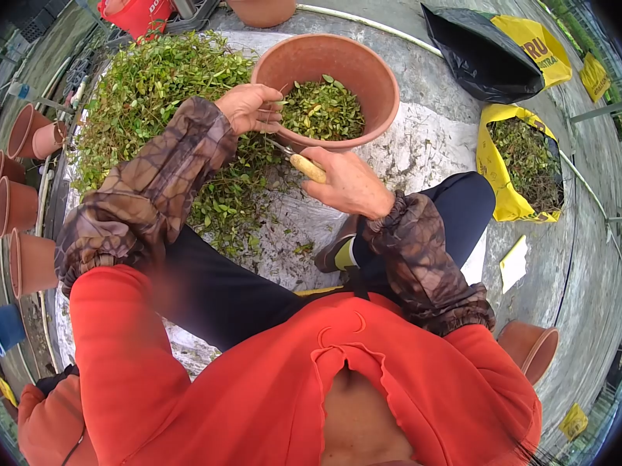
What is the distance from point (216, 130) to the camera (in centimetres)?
22.1

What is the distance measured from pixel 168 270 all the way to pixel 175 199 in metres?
0.14

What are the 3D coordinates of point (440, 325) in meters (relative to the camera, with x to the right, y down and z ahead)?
(0.170, 0.120, 0.263)

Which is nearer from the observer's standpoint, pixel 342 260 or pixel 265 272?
pixel 342 260

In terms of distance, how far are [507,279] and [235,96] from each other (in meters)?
1.07

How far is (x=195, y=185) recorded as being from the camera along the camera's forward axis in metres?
0.25

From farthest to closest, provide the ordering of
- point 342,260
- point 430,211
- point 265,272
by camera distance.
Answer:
point 265,272
point 342,260
point 430,211

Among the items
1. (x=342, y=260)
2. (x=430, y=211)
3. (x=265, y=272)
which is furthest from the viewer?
(x=265, y=272)

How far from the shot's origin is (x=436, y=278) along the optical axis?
27.9 cm

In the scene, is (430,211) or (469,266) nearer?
(430,211)

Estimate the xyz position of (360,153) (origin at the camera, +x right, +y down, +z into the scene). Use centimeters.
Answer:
(14.5, -23.2, 65.9)

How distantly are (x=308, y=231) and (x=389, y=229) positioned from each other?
40.4 cm

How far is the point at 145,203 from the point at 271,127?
24.8 centimetres

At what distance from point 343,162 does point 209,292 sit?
0.880ft

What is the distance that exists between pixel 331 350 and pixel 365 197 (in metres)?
0.17

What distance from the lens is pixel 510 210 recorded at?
616 millimetres

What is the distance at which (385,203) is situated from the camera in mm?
272

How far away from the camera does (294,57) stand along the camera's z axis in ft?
1.47

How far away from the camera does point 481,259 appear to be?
719 mm

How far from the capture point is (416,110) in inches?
26.87

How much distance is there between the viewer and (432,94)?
0.70 meters

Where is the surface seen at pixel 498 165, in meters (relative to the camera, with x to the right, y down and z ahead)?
(0.587, -0.210, 0.554)
